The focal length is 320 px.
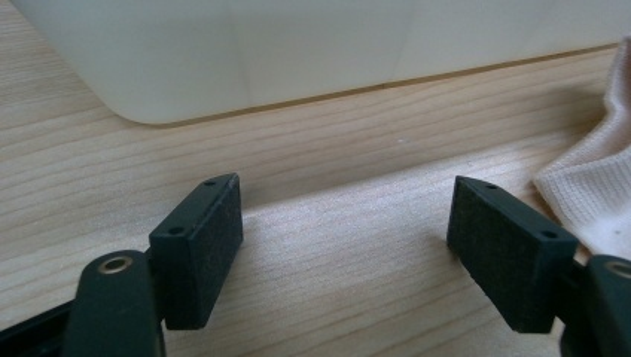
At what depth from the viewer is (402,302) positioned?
9.7 cm

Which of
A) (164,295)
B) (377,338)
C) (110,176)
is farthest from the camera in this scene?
(110,176)

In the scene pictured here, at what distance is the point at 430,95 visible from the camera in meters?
0.138

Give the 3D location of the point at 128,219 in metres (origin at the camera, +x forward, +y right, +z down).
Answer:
(0.107, -0.062, 0.013)

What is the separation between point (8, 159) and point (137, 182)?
0.163 ft

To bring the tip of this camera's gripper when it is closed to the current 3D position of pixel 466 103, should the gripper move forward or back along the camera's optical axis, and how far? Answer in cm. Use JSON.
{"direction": "forward", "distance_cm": 2.3}

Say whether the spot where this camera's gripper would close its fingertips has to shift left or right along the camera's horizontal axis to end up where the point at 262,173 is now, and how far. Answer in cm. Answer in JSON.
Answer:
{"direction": "left", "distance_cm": 2.9}

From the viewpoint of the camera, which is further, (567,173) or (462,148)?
(462,148)

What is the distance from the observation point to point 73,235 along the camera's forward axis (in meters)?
0.104

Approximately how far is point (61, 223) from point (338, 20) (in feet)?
0.366

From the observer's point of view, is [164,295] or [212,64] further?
[212,64]

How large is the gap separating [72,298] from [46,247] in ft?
0.066

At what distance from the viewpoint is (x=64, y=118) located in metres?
0.127

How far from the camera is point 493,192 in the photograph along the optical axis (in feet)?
0.265

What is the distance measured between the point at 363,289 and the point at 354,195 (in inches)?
1.25

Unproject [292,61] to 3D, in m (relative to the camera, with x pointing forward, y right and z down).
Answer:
(0.111, -0.008, -0.040)

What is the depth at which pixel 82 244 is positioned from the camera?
10.3 cm

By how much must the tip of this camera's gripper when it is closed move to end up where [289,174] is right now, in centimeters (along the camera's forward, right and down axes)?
(0.4, -1.9, -0.9)

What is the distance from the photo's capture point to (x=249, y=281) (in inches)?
3.88

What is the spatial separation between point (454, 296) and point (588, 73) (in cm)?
12.8

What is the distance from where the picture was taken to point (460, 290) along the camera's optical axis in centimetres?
9.9

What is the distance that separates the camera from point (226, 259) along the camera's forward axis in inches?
3.15

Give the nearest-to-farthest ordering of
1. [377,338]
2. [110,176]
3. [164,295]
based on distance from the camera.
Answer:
[164,295]
[377,338]
[110,176]

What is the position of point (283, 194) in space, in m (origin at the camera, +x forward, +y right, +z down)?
(0.113, -0.011, 0.005)

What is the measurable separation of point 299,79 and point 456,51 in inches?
2.49

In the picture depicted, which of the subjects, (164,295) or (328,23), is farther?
(328,23)

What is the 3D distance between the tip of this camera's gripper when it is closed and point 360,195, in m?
0.006
